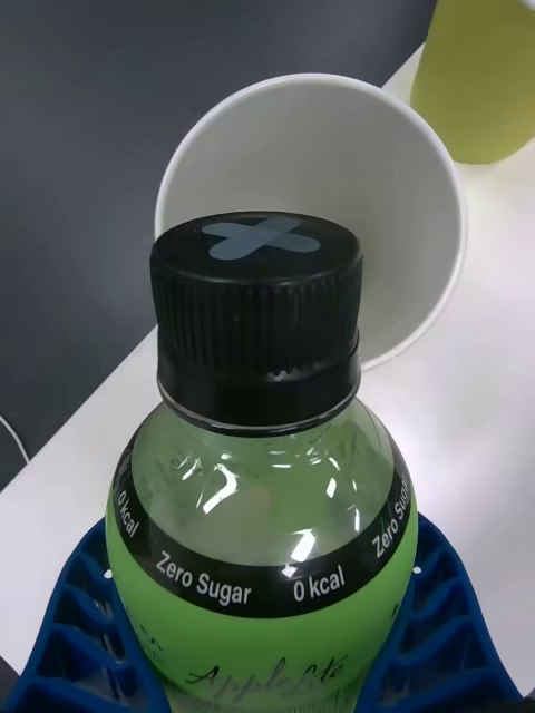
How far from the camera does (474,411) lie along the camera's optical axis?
500mm

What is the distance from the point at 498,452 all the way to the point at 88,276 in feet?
3.730

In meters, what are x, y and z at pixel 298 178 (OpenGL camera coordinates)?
(0.031, 0.171, -0.416)

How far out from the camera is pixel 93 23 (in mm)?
1287

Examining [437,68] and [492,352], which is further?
[492,352]

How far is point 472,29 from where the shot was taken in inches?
13.56

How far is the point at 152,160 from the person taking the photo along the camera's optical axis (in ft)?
4.170

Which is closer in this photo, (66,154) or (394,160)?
(394,160)

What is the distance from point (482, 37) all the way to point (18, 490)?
2.092 ft

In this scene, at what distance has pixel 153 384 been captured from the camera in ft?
1.678

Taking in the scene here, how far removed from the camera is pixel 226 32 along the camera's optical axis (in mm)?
1284

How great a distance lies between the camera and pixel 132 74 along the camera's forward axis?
4.204 feet

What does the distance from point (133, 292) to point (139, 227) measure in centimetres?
18.9

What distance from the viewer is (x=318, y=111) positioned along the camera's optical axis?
320mm

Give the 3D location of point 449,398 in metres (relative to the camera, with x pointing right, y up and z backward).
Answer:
(0.211, -0.046, -0.502)

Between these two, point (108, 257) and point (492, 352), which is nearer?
point (492, 352)

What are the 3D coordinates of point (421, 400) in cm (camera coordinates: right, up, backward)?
(17.9, -4.8, -50.3)

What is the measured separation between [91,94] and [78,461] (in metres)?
1.220

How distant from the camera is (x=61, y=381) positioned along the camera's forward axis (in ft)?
4.048

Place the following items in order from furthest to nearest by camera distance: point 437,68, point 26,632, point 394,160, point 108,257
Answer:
point 108,257 > point 26,632 > point 437,68 > point 394,160

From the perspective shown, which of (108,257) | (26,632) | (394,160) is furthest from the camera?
(108,257)

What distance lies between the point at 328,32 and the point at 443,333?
3.977 ft

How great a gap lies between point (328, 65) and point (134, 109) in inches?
23.06
